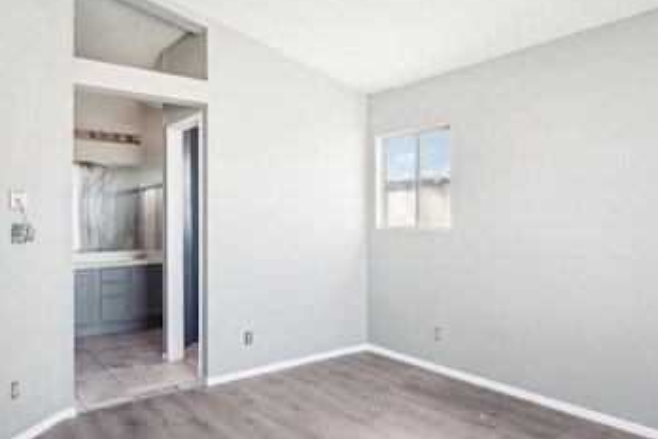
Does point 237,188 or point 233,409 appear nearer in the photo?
point 233,409

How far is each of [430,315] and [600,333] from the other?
1.52 metres

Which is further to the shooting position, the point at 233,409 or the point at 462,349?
the point at 462,349

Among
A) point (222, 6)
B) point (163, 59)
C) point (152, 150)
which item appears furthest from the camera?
point (152, 150)

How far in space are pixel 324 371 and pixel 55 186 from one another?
8.92ft

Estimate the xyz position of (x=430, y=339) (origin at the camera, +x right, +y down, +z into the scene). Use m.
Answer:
(0.96, 1.13, 4.48)

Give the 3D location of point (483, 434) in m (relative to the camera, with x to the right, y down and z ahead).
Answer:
(1.01, 1.40, 3.12)

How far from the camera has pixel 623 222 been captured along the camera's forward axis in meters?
3.16

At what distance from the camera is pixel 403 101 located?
4736 millimetres

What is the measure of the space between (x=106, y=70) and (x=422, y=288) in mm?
3303

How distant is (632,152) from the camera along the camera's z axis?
310 cm

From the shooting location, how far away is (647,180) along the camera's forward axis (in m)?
3.03

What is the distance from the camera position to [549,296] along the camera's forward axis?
11.7ft

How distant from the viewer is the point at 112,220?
6045 mm

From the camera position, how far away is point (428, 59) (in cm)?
408

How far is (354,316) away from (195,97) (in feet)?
9.00

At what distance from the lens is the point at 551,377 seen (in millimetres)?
3543

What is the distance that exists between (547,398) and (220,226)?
2.93 metres

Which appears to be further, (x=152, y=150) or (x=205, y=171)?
(x=152, y=150)

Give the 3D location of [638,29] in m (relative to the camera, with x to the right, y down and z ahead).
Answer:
(2.03, -1.25, 3.05)

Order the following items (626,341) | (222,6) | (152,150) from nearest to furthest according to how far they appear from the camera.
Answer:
(626,341) → (222,6) → (152,150)

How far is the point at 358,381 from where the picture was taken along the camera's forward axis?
4.13 m

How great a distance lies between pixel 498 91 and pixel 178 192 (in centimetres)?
311
